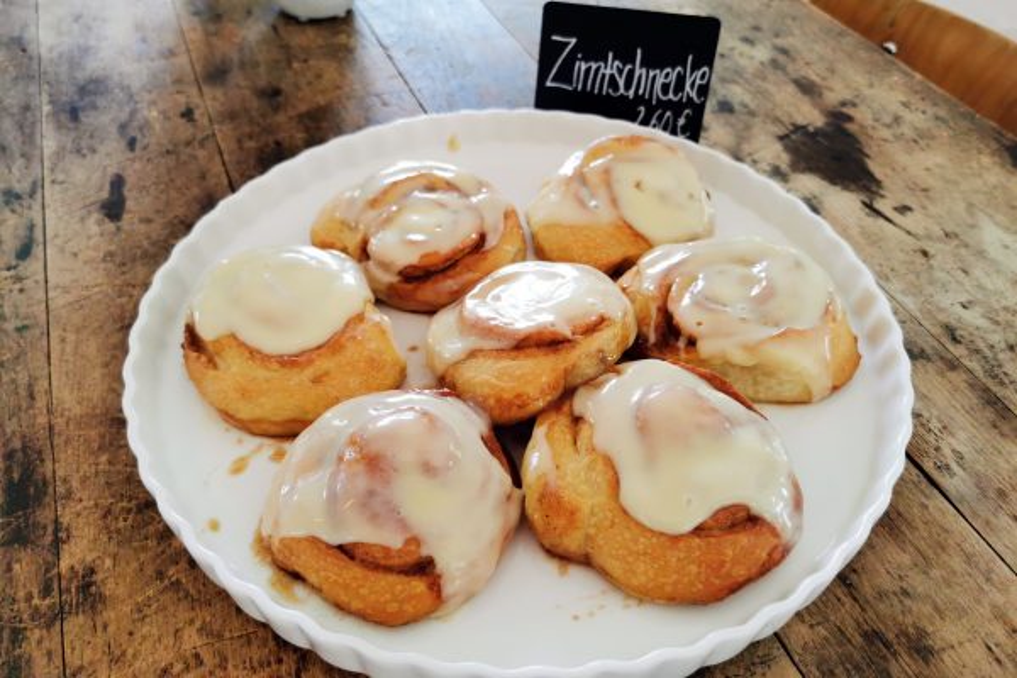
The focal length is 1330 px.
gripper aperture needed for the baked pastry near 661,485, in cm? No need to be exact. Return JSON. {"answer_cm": 10}
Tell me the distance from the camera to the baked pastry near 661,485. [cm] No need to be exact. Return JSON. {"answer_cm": 46}
